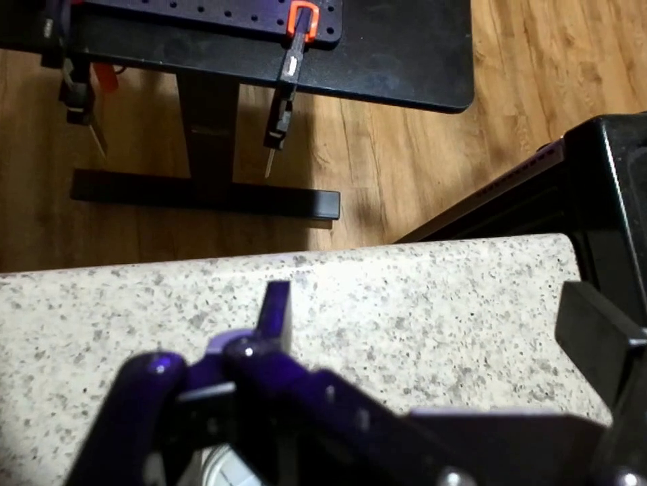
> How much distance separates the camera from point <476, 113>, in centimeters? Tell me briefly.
The distance between the lens and point <476, 113> is 142.2 centimeters.
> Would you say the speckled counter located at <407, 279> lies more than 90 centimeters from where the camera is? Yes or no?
no
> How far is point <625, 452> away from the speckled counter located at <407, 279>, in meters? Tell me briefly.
The real-world distance between point <625, 452> and the speckled counter located at <407, 279> is approximately 0.309 meters.
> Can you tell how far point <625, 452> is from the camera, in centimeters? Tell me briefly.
Along the camera's viewing axis, point <625, 452> is 7.4 centimeters out.
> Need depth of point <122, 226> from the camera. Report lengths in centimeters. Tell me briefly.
Point <122, 226> appears at a camera distance of 111.5 centimeters.
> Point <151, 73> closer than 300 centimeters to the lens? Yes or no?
yes
